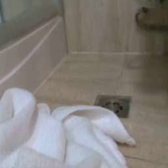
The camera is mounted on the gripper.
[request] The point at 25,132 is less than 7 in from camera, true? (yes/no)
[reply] no
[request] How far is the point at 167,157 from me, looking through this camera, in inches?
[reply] 17.1 in
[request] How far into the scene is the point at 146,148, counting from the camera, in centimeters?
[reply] 45.8 cm
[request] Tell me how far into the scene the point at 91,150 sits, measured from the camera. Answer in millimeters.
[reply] 345 mm
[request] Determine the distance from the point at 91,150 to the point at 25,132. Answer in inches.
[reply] 4.6 in
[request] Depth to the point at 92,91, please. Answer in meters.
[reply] 0.669 m
